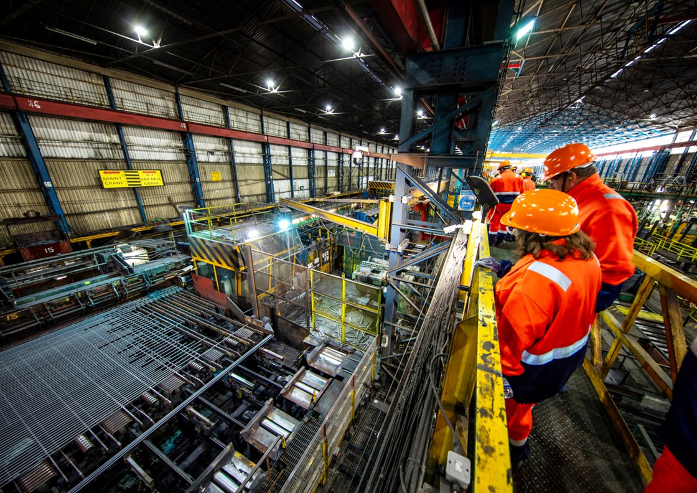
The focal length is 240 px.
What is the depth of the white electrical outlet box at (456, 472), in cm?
99.5
